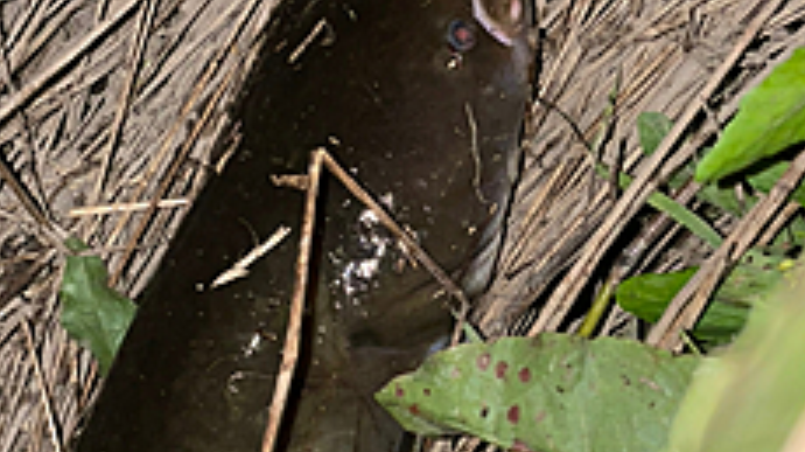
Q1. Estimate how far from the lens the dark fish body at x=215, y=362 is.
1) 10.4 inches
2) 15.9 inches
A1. 2

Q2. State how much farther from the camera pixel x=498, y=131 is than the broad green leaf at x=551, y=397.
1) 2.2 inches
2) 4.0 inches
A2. 1

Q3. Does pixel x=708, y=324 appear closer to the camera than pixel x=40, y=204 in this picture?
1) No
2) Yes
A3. 2

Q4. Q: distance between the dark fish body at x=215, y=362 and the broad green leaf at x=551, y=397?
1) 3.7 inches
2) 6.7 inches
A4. 1

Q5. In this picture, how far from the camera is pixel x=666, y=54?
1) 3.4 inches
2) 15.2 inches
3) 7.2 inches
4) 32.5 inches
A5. 2

